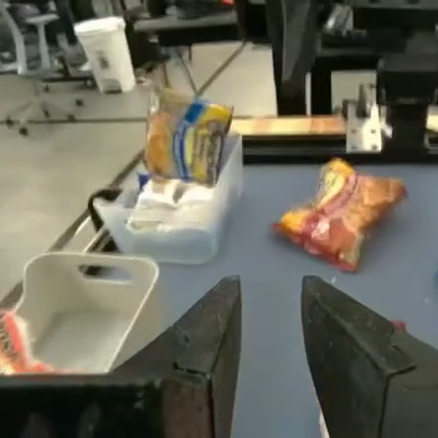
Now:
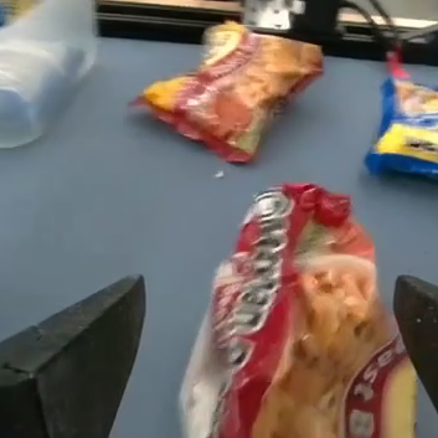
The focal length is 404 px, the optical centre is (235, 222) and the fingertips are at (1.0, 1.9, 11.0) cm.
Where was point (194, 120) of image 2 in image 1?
[314, 242]
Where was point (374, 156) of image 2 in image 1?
out of view
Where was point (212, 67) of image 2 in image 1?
[326, 205]
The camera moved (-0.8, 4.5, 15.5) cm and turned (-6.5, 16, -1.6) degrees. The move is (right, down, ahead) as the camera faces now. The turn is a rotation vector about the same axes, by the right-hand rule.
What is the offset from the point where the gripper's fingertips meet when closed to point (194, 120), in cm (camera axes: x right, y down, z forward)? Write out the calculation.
Same point in image 1: (314, 242)
Lens distortion: small
Corrected for the turn = (314, 242) rotated by (6.5, -16, 1.6) degrees = (200, 196)
Shift in y = 196 - 120 = 76 px
Pixels from centre = 196 - 222 = -26 px
Depth = (focal length × move down - pixels from centre × move ahead) / shift = (404 × 4.5 - (-26) × 15.5) / 76 = (1818 - (-403)) / 76 = 2221 / 76 = 29.2 cm
Right of the camera = (x - centre x) × depth / focal length = (194 - 235) × 29.2 / 404 = -3.0 cm
Down from the camera = (y - centre y) × depth / focal length = (120 - 222) × 29.2 / 404 = -7.4 cm
From the fingertips = (right, down, depth) - fingertips = (-3.0, -7.4, 29.2) - (1.0, 1.9, 11.0) = (-4.0, -9.3, 18.2) cm
Between the fingers? no
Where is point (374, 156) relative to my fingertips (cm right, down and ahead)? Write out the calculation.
Same point in image 1: out of view, so can't triangulate
Depth ≈ 27.2 cm
Right of the camera = (x - centre x) × depth / focal length = (374 - 235) × 27.2 / 404 = 9.4 cm
Down from the camera = (y - centre y) × depth / focal length = (156 - 222) × 27.2 / 404 = -4.4 cm
From the fingertips = (right, down, depth) - fingertips = (9.4, -4.4, 27.2) - (1.0, 1.9, 11.0) = (8.4, -6.3, 16.2) cm
Between the fingers? no
